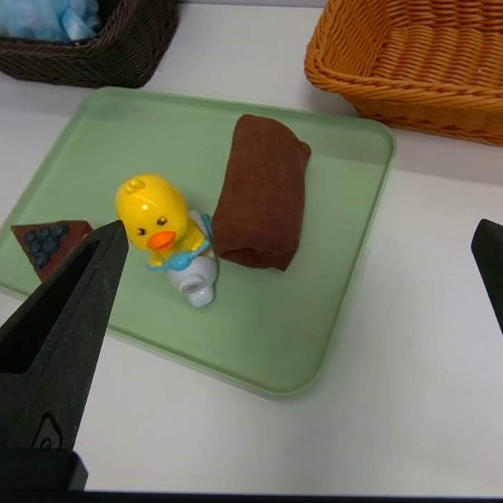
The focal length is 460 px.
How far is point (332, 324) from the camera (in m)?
0.365
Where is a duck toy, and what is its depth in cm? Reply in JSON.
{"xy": [167, 229], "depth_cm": 32.9}
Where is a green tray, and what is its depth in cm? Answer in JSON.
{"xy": [253, 339], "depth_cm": 37.5}
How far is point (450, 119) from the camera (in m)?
0.387
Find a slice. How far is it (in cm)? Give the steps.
Location: (49, 239)
Opposite edges: (26, 254), (83, 220)
Size in pixels = sqrt((83 - 26)^2 + (254 - 220)^2) = 66 px
Real size: about 6.1 cm
Distance from the camera = focal length * real size / size in pixels = 460 * 6.1 / 66 = 42.5 cm
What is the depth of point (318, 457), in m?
0.326
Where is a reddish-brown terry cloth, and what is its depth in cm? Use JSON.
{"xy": [257, 219], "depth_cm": 35.3}
